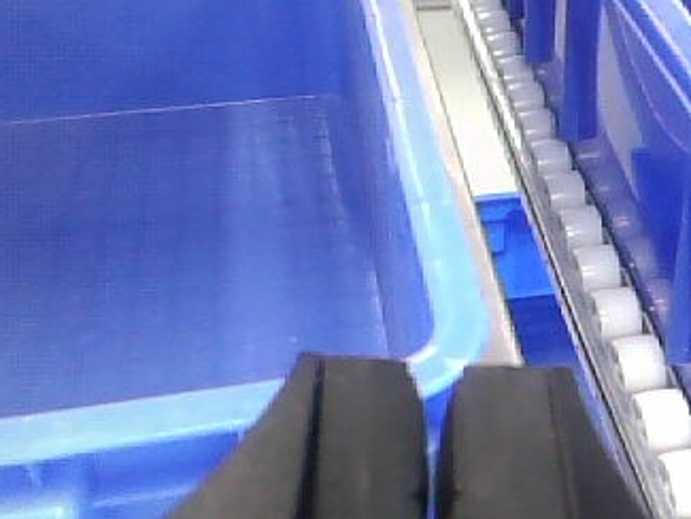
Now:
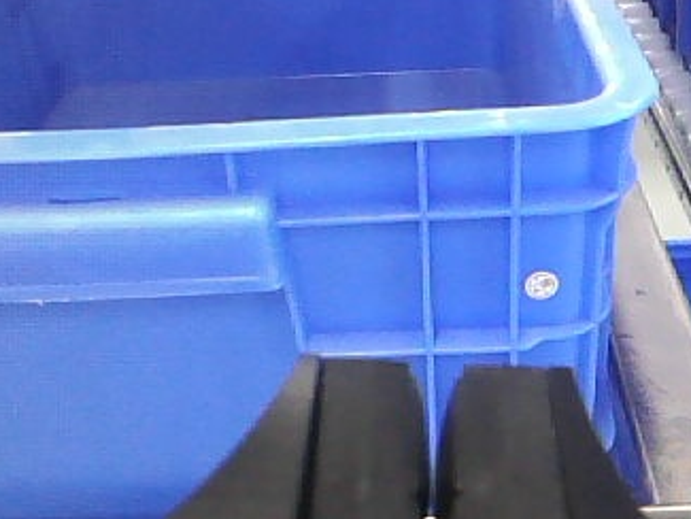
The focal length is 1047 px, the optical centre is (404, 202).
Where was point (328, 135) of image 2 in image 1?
[138, 430]
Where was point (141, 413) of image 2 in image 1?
out of view
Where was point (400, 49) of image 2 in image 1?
[241, 79]
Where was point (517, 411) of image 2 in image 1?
on the gripper
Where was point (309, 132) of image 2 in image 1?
[116, 430]
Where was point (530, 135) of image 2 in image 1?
hidden
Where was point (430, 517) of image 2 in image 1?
on the gripper
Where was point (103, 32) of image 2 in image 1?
out of view
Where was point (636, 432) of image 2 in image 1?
out of view
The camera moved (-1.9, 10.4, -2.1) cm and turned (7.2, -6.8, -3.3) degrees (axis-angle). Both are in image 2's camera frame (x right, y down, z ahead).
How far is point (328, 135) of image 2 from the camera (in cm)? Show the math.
Same point in image 1: (138, 430)
Lens distortion: small
Without the rotation = (138, 430) rotated by (-7.2, 6.8, 3.3) degrees = (244, 553)
Disparity in y = 553 − 135 = 418 px
Pixels from centre = 553 − 202 = 351 px
Depth = (focal length × move down − pixels from centre × move ahead) / disparity = (1047 × 10.4 − 351 × (-2.1)) / 418 = (10888.8 − (-737.1)) / 418 = 11625.9 / 418 = 27.8 cm
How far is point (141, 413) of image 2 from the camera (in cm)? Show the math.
Same point in image 1: out of view, so can't triangulate
Depth ≈ 33.4 cm
